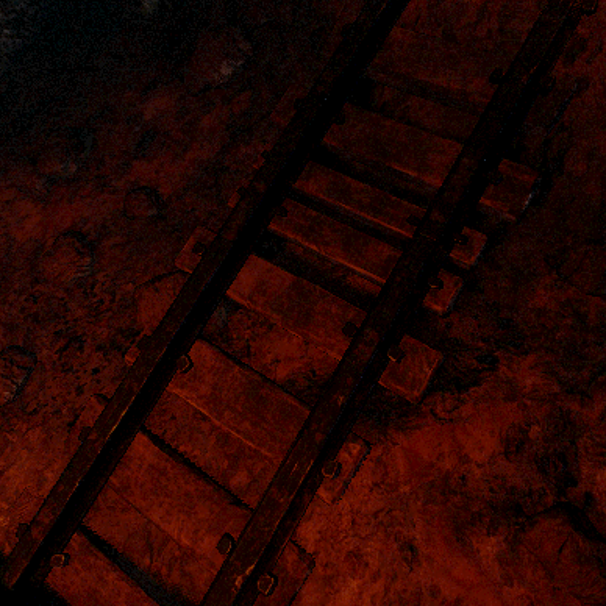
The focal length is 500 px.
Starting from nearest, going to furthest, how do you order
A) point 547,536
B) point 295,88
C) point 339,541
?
point 547,536 → point 339,541 → point 295,88

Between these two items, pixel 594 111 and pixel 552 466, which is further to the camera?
pixel 594 111

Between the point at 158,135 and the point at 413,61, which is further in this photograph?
the point at 158,135

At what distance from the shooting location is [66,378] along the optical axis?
230 centimetres

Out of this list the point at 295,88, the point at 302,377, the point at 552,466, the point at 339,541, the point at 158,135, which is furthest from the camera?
the point at 158,135

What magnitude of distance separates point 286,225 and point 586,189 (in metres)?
1.21

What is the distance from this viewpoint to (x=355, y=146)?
205 cm

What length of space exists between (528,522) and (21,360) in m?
2.11

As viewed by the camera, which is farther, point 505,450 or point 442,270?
point 442,270

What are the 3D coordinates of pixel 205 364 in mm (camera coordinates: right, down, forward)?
(-366, 236, 1991)

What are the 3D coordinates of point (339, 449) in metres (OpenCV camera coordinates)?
(0.13, 0.50, 1.72)

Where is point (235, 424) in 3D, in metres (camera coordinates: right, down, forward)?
(-0.24, 0.44, 1.88)

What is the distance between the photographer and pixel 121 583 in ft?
6.10

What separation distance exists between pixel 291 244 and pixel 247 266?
0.95 ft

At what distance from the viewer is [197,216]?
248 centimetres

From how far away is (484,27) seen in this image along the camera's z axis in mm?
2005

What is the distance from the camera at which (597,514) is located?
148 centimetres

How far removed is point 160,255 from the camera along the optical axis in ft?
8.07

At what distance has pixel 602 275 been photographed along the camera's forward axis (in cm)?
170

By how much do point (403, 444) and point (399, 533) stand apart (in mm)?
282

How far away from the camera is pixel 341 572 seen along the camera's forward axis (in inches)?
65.0

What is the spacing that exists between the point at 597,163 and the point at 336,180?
3.41 feet

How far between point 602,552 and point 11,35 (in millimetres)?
3917
